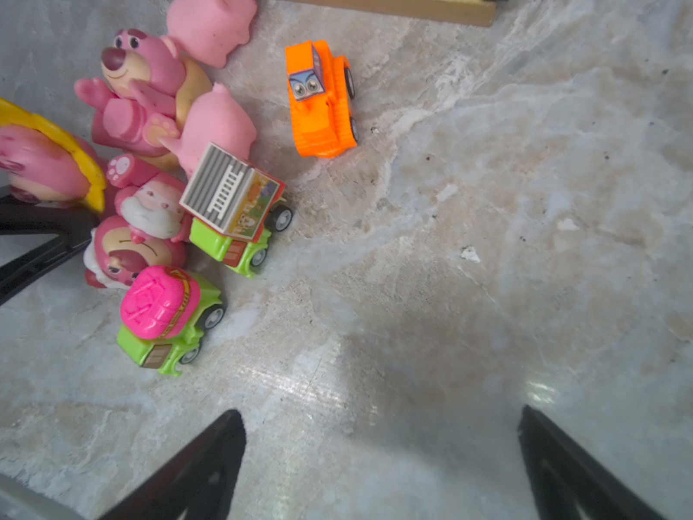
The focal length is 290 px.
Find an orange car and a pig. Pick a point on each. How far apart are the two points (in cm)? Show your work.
Orange car: at (322, 91), depth: about 12.7 cm
Pig: at (218, 123), depth: about 13.8 cm
Gap across the image: about 5.2 cm
Depth gap = 13.8 - 12.7 = 1.1 cm
Total distance = sqrt(gap across the image^2 + depth gap^2) = sqrt(5.2^2 + 1.1^2) = 5.3 cm
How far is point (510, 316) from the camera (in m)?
0.130
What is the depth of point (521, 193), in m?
0.132
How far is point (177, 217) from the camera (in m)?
0.137
